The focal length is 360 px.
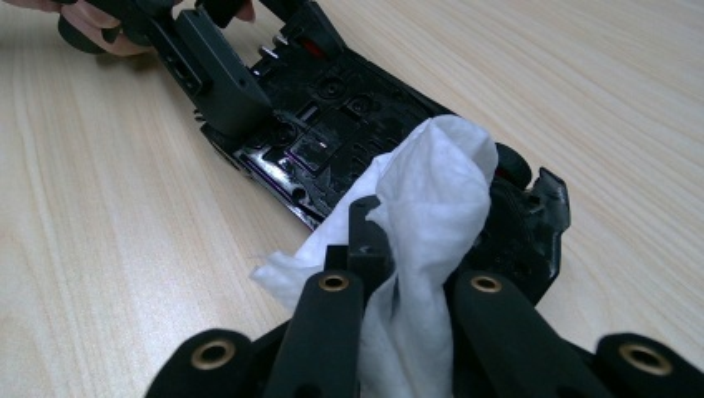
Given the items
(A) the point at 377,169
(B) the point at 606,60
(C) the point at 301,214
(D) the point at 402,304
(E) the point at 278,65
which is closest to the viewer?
(D) the point at 402,304

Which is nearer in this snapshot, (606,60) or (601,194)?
(601,194)

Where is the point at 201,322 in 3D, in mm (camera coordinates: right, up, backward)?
(-51, -42, -123)

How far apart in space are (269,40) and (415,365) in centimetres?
21.9

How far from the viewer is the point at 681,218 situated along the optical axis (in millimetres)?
154

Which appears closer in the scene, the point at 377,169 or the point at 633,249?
the point at 377,169

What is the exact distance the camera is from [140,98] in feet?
0.634

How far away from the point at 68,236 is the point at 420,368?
146 millimetres

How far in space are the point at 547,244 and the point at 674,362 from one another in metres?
0.039

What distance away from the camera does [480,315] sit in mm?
62

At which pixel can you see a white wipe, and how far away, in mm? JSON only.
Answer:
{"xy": [432, 189], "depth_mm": 81}

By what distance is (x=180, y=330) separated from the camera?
0.121 m

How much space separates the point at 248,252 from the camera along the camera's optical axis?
140 millimetres

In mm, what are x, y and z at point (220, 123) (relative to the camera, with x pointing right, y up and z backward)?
(-47, 28, -130)

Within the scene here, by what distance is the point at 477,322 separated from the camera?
0.200ft

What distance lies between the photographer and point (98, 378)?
0.112 meters

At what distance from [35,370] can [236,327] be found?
0.204 feet

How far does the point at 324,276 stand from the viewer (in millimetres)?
73
